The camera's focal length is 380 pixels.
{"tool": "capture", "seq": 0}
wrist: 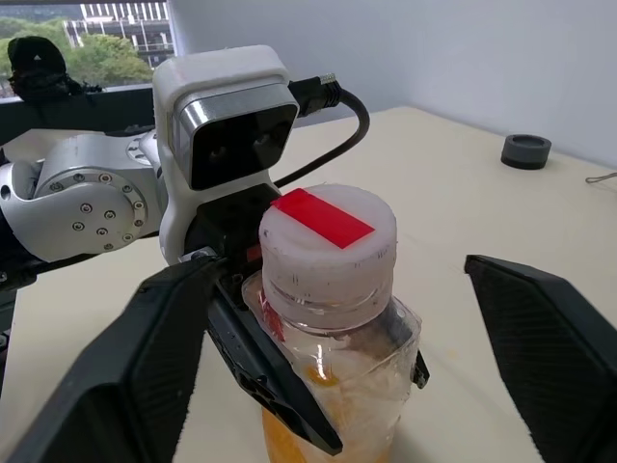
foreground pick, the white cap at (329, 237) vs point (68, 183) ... The white cap at (329, 237)
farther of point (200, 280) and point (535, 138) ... Point (535, 138)
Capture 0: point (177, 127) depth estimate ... 5.2in
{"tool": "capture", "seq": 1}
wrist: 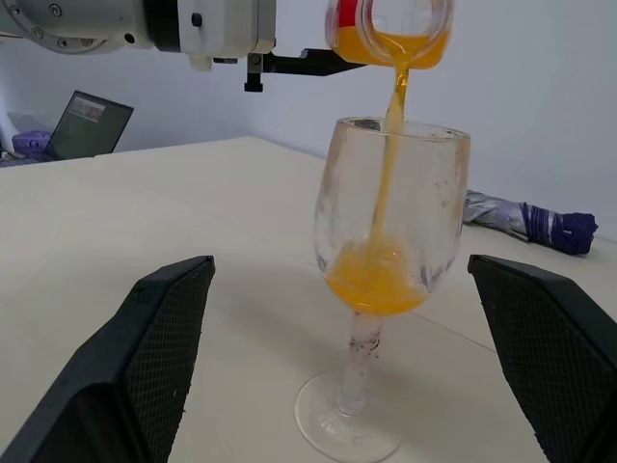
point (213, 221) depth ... 18.9in
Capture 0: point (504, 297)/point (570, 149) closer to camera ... Point (504, 297)
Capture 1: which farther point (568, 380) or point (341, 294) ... Point (341, 294)
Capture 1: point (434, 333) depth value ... 12.5in
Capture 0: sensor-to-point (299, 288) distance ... 4.0in
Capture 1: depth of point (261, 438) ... 8.5in
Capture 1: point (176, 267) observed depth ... 3.5in
